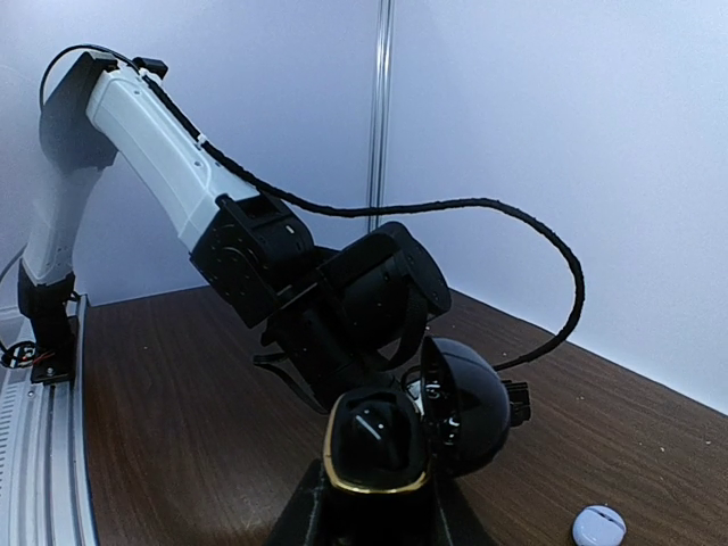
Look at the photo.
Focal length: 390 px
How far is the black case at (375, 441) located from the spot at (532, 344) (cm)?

59.7 centimetres.

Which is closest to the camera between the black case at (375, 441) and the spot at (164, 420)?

The black case at (375, 441).

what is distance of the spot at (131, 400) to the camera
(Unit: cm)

38.9 centimetres.

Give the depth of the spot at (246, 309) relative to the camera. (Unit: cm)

25.2 centimetres.

